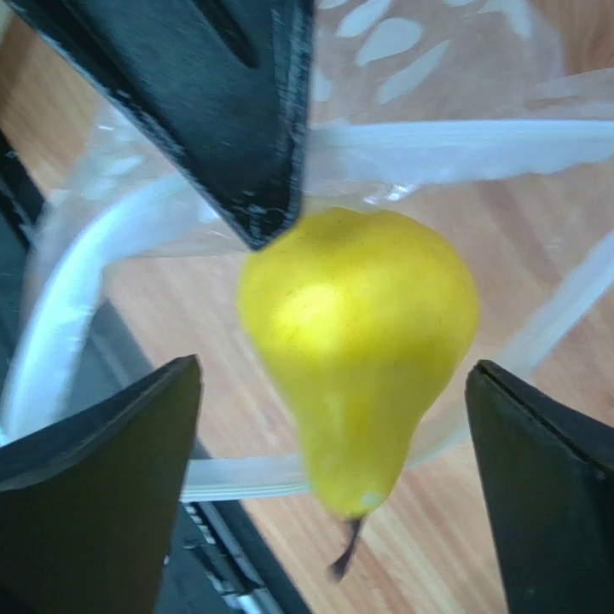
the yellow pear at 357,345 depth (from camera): 15 cm
